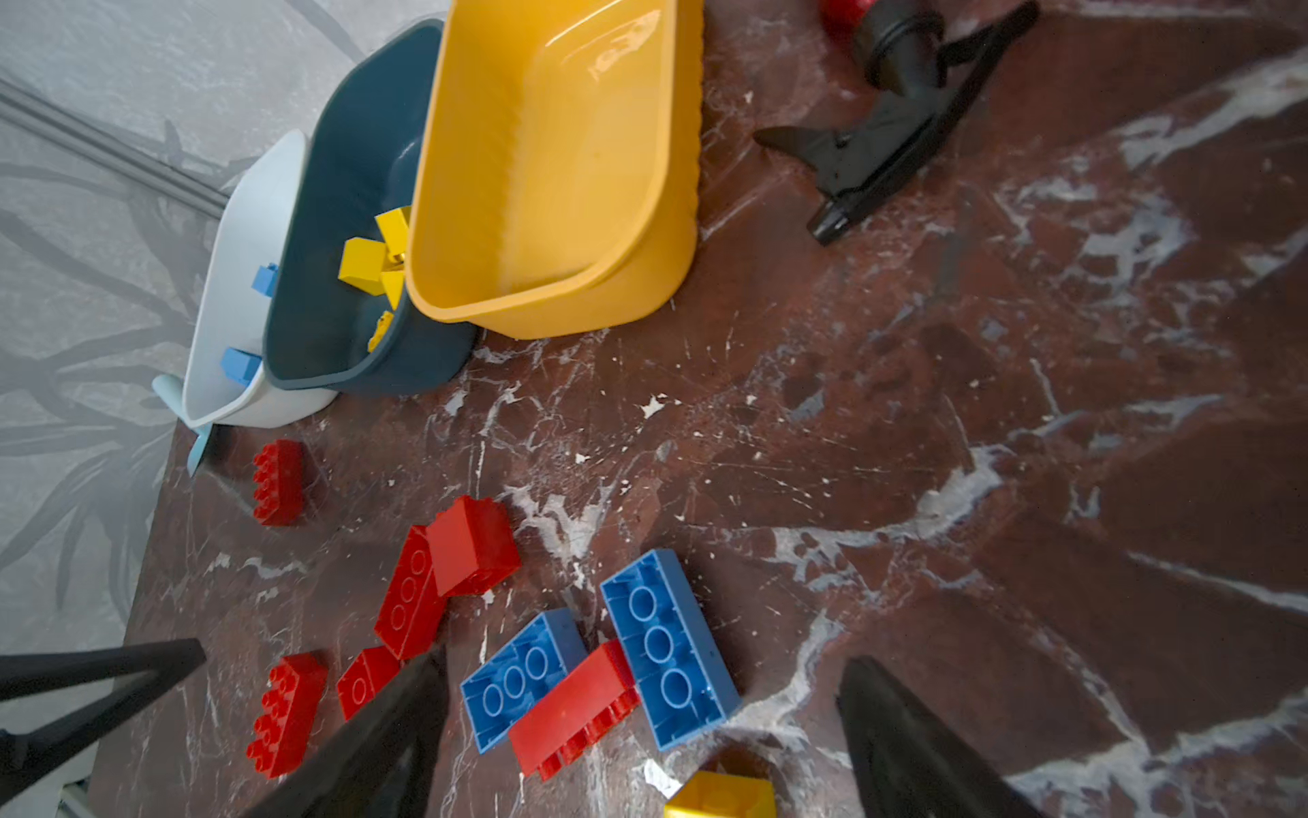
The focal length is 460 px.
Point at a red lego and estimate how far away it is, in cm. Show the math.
Position in the image: (297, 679)
Edge pixels: (263, 708), (312, 722)
Size in the image = sqrt((312 - 263)**2 + (722 - 708)**2) = 51 px
Real size ~ 3.4 cm
Depth = focal length * real size / size in the image = 460 * 3.4 / 51 = 30.7 cm
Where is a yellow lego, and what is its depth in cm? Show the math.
Position in the image: (729, 788)
Edge pixels: (676, 794), (774, 794)
Size in the image = 774 - 676 = 98 px
Real size ~ 3.6 cm
Depth = focal length * real size / size in the image = 460 * 3.6 / 98 = 16.9 cm
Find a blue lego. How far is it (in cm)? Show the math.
Position in the image: (678, 669)
Edge pixels: (628, 663), (709, 627)
Size in the image = sqrt((709 - 628)**2 + (663 - 627)**2) = 89 px
Real size ~ 3.6 cm
Depth = focal length * real size / size in the image = 460 * 3.6 / 89 = 18.6 cm
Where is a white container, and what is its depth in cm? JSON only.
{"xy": [256, 217], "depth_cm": 47.4}
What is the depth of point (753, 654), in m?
0.189
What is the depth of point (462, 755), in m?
0.253
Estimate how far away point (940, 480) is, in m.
0.170
